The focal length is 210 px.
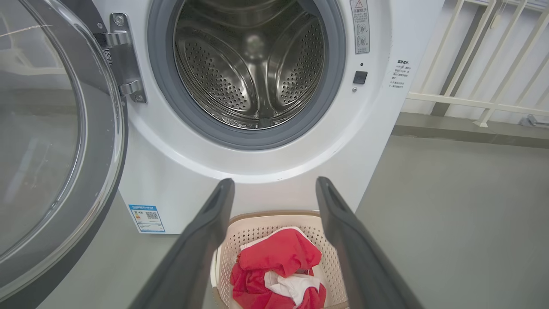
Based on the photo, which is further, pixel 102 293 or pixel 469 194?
pixel 469 194

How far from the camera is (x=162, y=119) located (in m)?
0.41

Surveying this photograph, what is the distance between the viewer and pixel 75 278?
0.48 m

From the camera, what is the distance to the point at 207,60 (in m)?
0.63

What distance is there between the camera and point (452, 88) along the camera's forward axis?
1.30 metres

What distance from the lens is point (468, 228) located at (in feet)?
2.29

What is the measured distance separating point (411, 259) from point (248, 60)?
759 millimetres

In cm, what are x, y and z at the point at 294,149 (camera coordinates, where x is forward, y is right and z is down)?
(47.0, 4.5, 0.0)

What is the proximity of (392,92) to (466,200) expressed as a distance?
0.77m

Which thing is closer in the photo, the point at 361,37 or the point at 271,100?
the point at 361,37

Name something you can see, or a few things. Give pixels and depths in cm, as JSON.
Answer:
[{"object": "drum", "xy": [253, 65], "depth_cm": 65.0}]

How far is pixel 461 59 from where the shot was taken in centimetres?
124.2

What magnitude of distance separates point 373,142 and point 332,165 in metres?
0.10

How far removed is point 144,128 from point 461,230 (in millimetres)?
997

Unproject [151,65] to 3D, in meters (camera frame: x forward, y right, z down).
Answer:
(0.354, -0.211, -0.147)

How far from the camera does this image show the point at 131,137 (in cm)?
40.6

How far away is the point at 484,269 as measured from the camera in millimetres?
572

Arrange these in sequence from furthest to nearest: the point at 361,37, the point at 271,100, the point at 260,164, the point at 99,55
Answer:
the point at 271,100
the point at 260,164
the point at 361,37
the point at 99,55
